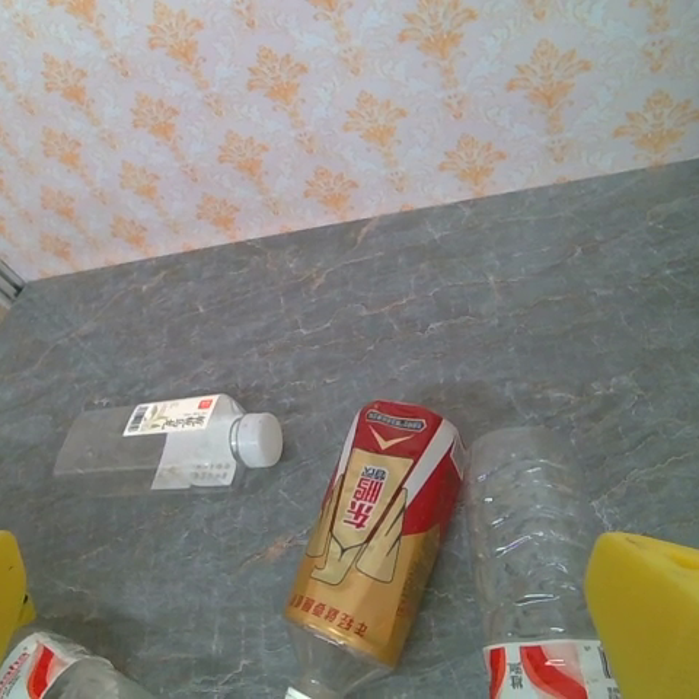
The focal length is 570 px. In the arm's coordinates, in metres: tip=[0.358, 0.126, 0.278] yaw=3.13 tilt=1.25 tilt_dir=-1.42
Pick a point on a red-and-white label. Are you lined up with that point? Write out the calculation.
Red-and-white label: pixel (548, 672)
Going straight down, the gripper lands: below the image
Error right in the image ~ 0.019 m
Error up in the image ~ 0.022 m
Image right, in the arm's axes = (cos(yaw), sin(yaw)) = (cos(3.13), sin(3.13)) = (-1.000, 0.012)
Image up, in the arm's axes = (-sin(yaw), cos(yaw)) = (-0.012, -1.000)
Move = error right * image right + error up * image up = 0.019 * (-1.000, 0.012) + 0.022 * (-0.012, -1.000) = (-0.019, -0.022) m
New position = tip + move = (0.358, 0.126) + (-0.019, -0.022) = (0.339, 0.104) m
Length of the move = sqrt((-0.019)**2 + (-0.022)**2) = 0.029 m
Lined up (within 0.02 m)? 0.029 >= 0.02, so no
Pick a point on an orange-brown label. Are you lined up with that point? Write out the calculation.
Orange-brown label: pixel (382, 533)
Going straight down, the gripper lands: below the image
Error right in the image ~ -0.047 m
Error up in the image ~ 0.096 m
Image right, in the arm's axes = (cos(yaw), sin(yaw)) = (cos(3.13), sin(3.13)) = (-1.000, 0.012)
Image up, in the arm's axes = (-sin(yaw), cos(yaw)) = (-0.012, -1.000)
Move = error right * image right + error up * image up = -0.047 * (-1.000, 0.012) + 0.096 * (-0.012, -1.000) = (0.046, -0.097) m
New position = tip + move = (0.358, 0.126) + (0.046, -0.097) = (0.404, 0.029) m
Length of the move = sqrt(0.046**2 + (-0.097)**2) = 0.107 m
Lined up (within 0.02 m)? 0.107 >= 0.02, so no
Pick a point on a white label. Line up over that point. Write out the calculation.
White label: pixel (181, 417)
Going straight down, the gripper lands: below the image
Error right in the image ~ -0.202 m
Error up in the image ~ 0.226 m
Image right, in the arm's axes = (cos(yaw), sin(yaw)) = (cos(3.13), sin(3.13)) = (-1.000, 0.012)
Image up, in the arm's axes = (-sin(yaw), cos(yaw)) = (-0.012, -1.000)
Move = error right * image right + error up * image up = -0.202 * (-1.000, 0.012) + 0.226 * (-0.012, -1.000) = (0.199, -0.228) m
New position = tip + move = (0.358, 0.126) + (0.199, -0.228) = (0.557, -0.102) m
Length of the move = sqrt(0.199**2 + (-0.228)**2) = 0.303 m
Lined up to begin with (within 0.02 m)? 0.303 >= 0.02, so no
